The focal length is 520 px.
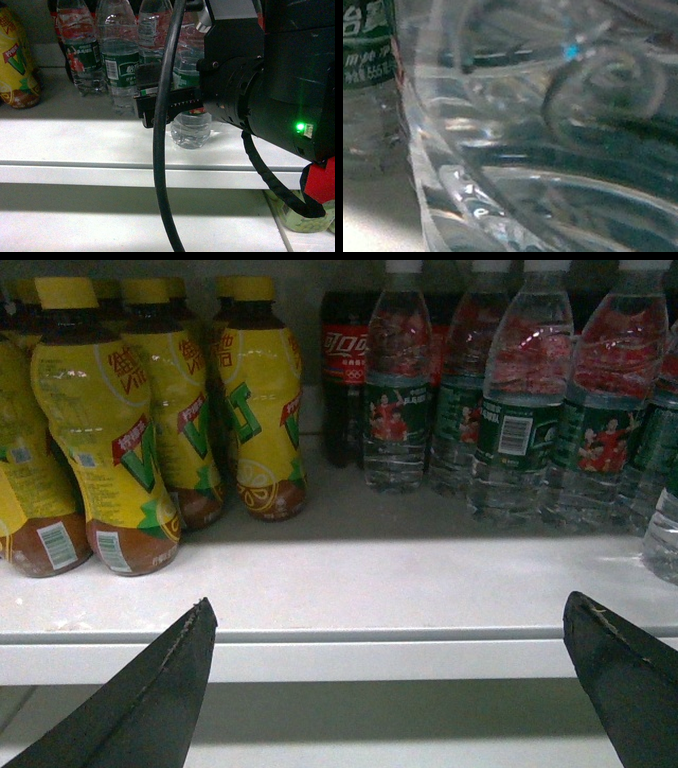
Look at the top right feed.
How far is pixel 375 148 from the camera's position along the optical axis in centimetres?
22.6

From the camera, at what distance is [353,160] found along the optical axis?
0.763 feet

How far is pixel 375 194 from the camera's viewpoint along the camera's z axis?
9.37 inches

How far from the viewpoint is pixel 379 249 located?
0.218 m

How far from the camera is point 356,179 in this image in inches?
9.56

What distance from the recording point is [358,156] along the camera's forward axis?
9.05 inches
